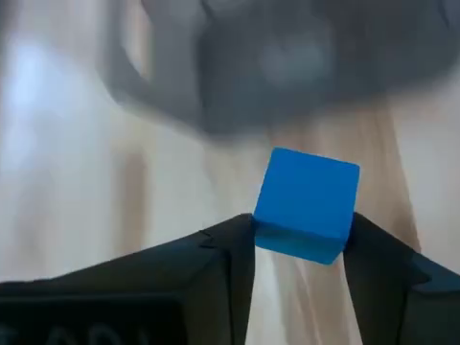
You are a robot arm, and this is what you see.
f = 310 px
**How wide is the blue block at [303, 216], so I know how far to open the claw? Use a full sentence.**
A grasp on the blue block at [303, 216] requires a jaw opening of about 3.0cm.

**How far off is the blue block at [303, 216] from whoever took this picture? Use a full sentence.**
The camera sees the blue block at [303, 216] at a depth of 9.6cm.

